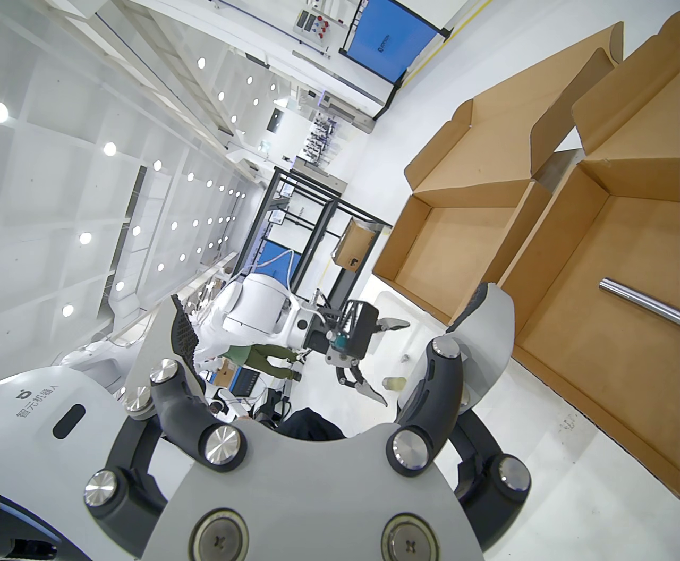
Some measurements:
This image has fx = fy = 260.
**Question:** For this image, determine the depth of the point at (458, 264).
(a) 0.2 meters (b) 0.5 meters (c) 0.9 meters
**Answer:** b

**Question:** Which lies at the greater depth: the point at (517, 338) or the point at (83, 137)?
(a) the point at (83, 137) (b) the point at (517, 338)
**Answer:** a

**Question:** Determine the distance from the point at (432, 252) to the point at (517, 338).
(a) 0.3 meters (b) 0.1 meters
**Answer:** a

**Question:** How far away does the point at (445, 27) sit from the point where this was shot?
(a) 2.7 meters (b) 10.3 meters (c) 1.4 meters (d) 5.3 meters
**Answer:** a

